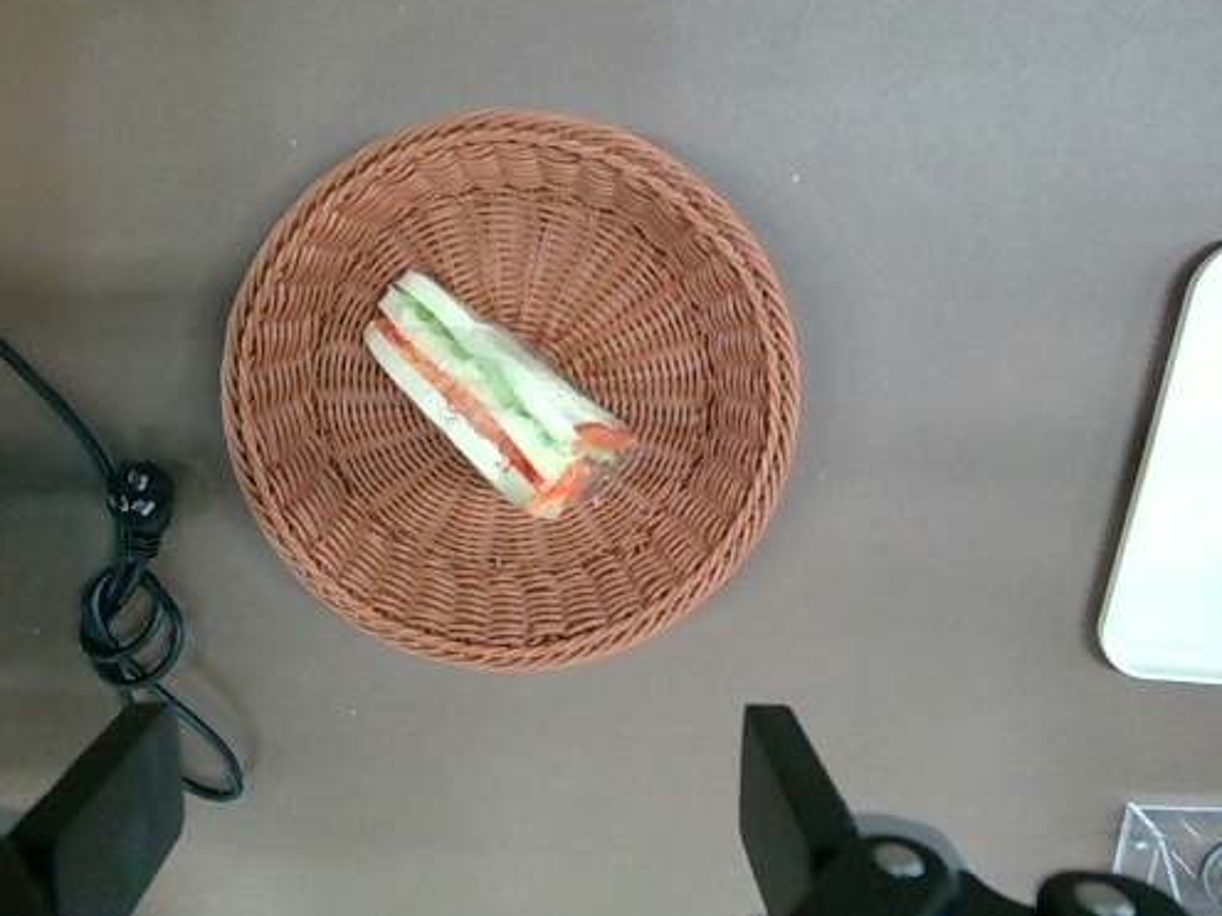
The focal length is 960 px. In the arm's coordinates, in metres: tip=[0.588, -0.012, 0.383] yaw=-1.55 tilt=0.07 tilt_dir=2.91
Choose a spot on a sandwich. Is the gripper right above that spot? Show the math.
Sandwich: pixel (492, 393)
Spot straight below the gripper: (519, 386)
Offset right in the image: about -0.013 m
Offset up in the image: about -0.004 m
Image right, in the arm's axes = (cos(yaw), sin(yaw)) = (cos(-1.55), sin(-1.55)) = (0.021, -1.000)
Image up, in the arm's axes = (-sin(yaw), cos(yaw)) = (1.000, 0.021)
Move = offset right * image right + offset up * image up = -0.013 * (0.021, -1.000) + (-0.004) * (1.000, 0.021) = (-0.004, 0.013) m
Goal = tip + move = (0.588, -0.012) + (-0.004, 0.013) = (0.584, 0.001) m
Distance to move = sqrt((-0.004)^2 + 0.013^2) = 0.014 m
Lined up (within 0.02 m)? 0.014 < 0.02, so yes
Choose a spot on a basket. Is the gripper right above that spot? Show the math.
Basket: pixel (309, 497)
Spot straight below the gripper: (519, 386)
Offset right in the image: about -0.119 m
Offset up in the image: about -0.076 m
Image right, in the arm's axes = (cos(yaw), sin(yaw)) = (cos(-1.55), sin(-1.55)) = (0.021, -1.000)
Image up, in the arm's axes = (-sin(yaw), cos(yaw)) = (1.000, 0.021)
Move = offset right * image right + offset up * image up = -0.119 * (0.021, -1.000) + (-0.076) * (1.000, 0.021) = (-0.078, 0.117) m
Goal = tip + move = (0.588, -0.012) + (-0.078, 0.117) = (0.510, 0.105) m
Distance to move = sqrt((-0.078)^2 + 0.117^2) = 0.141 m
Lined up (within 0.02 m)? 0.141 >= 0.02, so no
